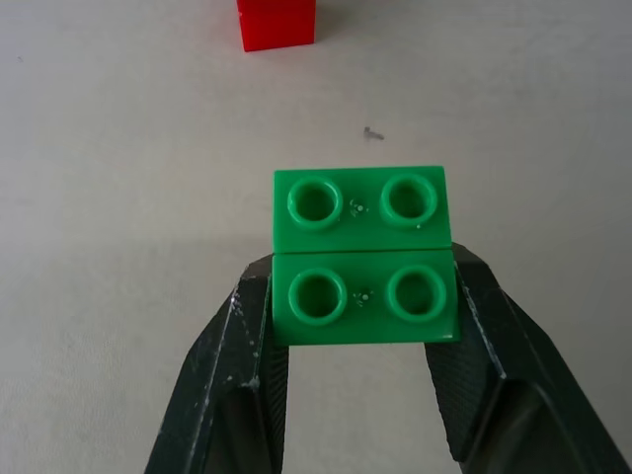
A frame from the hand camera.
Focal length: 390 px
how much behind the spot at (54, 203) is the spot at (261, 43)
about 3.2 centimetres
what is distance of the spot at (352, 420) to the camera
about 10.6 centimetres
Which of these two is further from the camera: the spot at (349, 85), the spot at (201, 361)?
the spot at (349, 85)
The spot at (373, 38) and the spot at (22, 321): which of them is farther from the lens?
the spot at (373, 38)
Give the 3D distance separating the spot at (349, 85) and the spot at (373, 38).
about 2.9 centimetres
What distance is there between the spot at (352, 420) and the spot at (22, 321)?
about 10.8 centimetres
